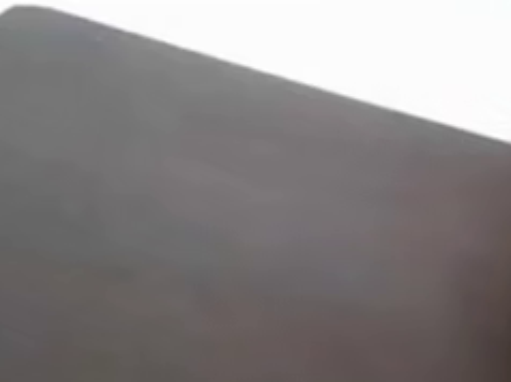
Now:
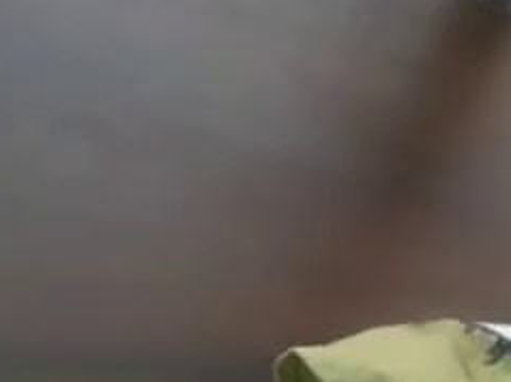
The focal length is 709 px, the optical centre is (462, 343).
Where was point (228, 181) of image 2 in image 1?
[344, 350]
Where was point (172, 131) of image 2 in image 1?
[295, 305]
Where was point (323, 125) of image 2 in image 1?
[446, 295]
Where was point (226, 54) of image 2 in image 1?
[356, 235]
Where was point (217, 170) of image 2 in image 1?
[334, 340]
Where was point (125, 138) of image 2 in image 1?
[248, 312]
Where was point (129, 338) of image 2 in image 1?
out of view
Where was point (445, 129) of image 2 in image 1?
out of view
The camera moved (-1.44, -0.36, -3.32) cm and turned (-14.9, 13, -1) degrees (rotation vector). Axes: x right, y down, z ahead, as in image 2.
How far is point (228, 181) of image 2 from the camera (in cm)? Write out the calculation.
Match in image 1: (344, 350)
Lens distortion: small
Without the rotation = (344, 350) rotated by (14.9, -13, 1) degrees = (162, 151)
Disparity in x = 162 - 228 = -66 px
Pixels from centre = 162 - 462 = -300 px
Depth = (focal length · move right - pixels from centre · move ahead) / disparity = (709 · (-1.44) - (-300) · (-3.32)) / (-66) = (-1020.96 - 996) / (-66) = -2016.96 / (-66) = 30.6 cm
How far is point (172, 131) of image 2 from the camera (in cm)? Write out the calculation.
Match in image 1: (295, 305)
Lens distortion: small
Without the rotation = (295, 305) rotated by (14.9, -13, 1) degrees = (99, 95)
Disparity in x = 99 - 172 = -73 px
Pixels from centre = 99 - 462 = -363 px
Depth = (focal length · move right - pixels from centre · move ahead) / disparity = (709 · (-1.44) - (-363) · (-3.32)) / (-73) = (-1020.96 - 1205.16) / (-73) = -2226.12 / (-73) = 30.5 cm
